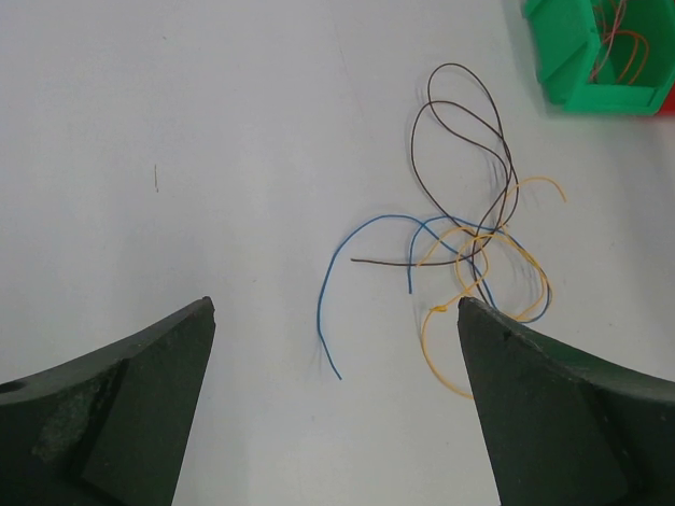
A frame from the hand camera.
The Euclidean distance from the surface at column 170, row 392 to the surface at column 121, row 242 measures 28 centimeters.
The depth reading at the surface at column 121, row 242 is 35 centimeters.
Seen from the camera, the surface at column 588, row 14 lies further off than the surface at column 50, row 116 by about 6 centimeters.
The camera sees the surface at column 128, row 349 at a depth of 10 centimeters.
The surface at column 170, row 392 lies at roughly 11 centimeters from the camera.
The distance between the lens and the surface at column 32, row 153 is 35 centimeters.
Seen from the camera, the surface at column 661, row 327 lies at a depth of 44 centimeters.
